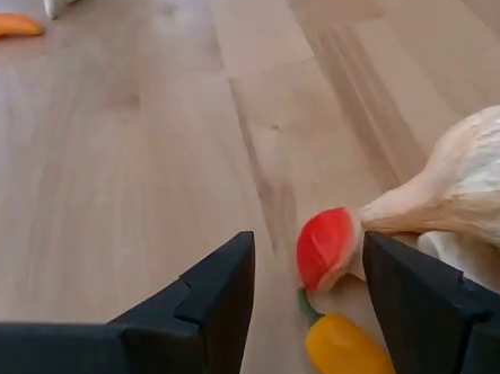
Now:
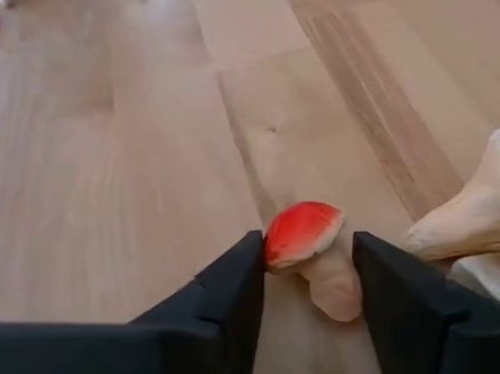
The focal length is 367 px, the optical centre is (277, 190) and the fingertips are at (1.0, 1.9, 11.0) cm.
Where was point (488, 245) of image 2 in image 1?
[426, 221]
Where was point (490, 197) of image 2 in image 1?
[428, 180]
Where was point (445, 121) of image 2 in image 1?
[421, 122]
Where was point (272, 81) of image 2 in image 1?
[278, 87]
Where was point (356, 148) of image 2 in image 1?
[346, 144]
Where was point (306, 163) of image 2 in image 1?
[302, 157]
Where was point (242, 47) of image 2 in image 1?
[253, 58]
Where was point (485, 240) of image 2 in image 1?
[424, 217]
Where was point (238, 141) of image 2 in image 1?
[245, 137]
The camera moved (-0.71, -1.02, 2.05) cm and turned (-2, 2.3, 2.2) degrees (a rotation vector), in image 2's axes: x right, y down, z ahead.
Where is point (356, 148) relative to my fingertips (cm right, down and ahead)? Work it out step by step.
In image 1: (346, 144)
Lens distortion: small
With the camera's turn undone = (346, 144) rotated by (2, -2.3, -2.2) degrees = (329, 129)
Shift in x = 329 − 356 = -27 px
Pixels from centre = 329 − 277 = 52 px
Depth = (focal length × move right − pixels from centre × move ahead) / shift = (367 × (-0.71) − 52 × 2.05) / (-27) = (-260.57 − 106.6) / (-27) = -367.17 / (-27) = 13.6 cm
Right of the camera = (x − centre x) × depth / focal length = (356 − 277) × 13.6 / 367 = 2.9 cm
Down from the camera = (y − centre y) × depth / focal length = (148 − 190) × 13.6 / 367 = -1.6 cm
From the fingertips = (right, down, depth) − fingertips = (2.9, -1.6, 13.6) − (1.0, 1.9, 11.0) = (1.9, -3.5, 2.6) cm
Would closing now pinch that exact spot? no
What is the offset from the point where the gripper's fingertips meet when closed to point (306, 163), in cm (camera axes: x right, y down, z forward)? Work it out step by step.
In image 1: (302, 157)
Lens distortion: small
With the camera's turn undone = (302, 157) rotated by (2, -2.3, -2.2) degrees = (286, 143)
Shift in x = 286 − 306 = -20 px
Pixels from centre = 286 − 277 = 9 px
Depth = (focal length × move right − pixels from centre × move ahead) / shift = (367 × (-0.71) − 9 × 2.05) / (-20) = (-260.57 − 18.45) / (-20) = -279.02 / (-20) = 14.0 cm
Right of the camera = (x − centre x) × depth / focal length = (306 − 277) × 14.0 / 367 = 1.1 cm
Down from the camera = (y − centre y) × depth / focal length = (163 − 190) × 14.0 / 367 = -1.0 cm
From the fingertips = (right, down, depth) − fingertips = (1.1, -1.0, 14.0) − (1.0, 1.9, 11.0) = (0.1, -2.9, 3.0) cm
Would closing now pinch that exact spot? no
